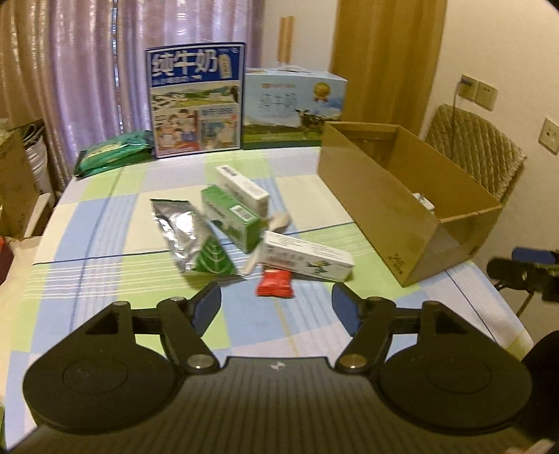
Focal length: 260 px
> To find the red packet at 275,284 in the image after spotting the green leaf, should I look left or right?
right
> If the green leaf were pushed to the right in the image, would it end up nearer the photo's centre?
yes
